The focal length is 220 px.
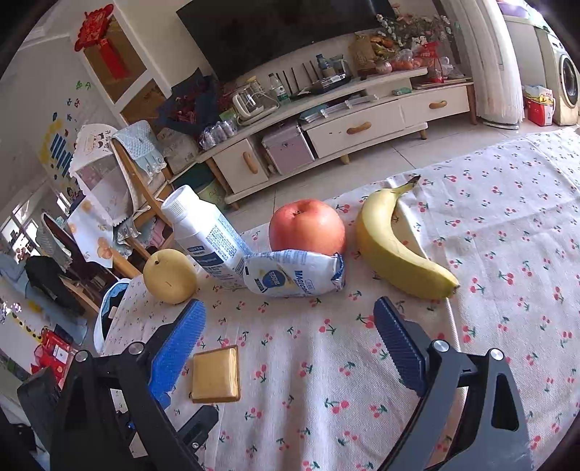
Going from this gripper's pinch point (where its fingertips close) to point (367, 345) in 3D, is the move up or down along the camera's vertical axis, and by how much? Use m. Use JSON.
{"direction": "down", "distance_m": 0.047}

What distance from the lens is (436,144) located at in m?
0.996

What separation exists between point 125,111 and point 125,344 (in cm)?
171.0

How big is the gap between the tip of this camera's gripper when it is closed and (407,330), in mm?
70

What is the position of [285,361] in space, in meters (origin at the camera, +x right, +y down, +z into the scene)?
(-0.006, 0.107, 0.176)

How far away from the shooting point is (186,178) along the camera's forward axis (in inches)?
52.46

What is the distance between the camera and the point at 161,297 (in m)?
0.273

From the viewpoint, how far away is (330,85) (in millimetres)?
964

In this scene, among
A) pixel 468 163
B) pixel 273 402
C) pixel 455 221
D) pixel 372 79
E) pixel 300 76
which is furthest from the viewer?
pixel 300 76

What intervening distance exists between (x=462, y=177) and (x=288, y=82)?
1.321 meters

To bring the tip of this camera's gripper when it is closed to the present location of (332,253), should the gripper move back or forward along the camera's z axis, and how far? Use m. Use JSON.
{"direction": "forward", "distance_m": 0.074}

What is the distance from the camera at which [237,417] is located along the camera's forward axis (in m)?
0.150

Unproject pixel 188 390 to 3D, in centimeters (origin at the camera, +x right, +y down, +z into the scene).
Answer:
(-11.5, 16.8, 18.8)

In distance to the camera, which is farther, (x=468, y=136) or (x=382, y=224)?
(x=468, y=136)

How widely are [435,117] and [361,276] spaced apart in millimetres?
1325

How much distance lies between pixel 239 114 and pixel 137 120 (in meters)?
0.879

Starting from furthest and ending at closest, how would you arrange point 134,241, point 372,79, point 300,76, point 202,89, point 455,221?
point 134,241
point 300,76
point 202,89
point 372,79
point 455,221

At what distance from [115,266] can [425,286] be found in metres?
1.571

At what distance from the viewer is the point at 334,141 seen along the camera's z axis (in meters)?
1.106

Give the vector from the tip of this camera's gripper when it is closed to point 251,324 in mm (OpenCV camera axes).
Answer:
(-43, 52, 91)

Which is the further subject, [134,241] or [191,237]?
[134,241]

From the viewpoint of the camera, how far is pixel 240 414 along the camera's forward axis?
15.2 centimetres

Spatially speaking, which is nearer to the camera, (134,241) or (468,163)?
(468,163)

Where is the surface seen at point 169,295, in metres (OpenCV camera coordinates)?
(-0.169, 0.077, 0.270)

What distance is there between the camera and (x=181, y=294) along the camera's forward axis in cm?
27.9

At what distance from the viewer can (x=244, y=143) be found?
3.683 feet

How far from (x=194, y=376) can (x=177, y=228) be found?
0.523 ft
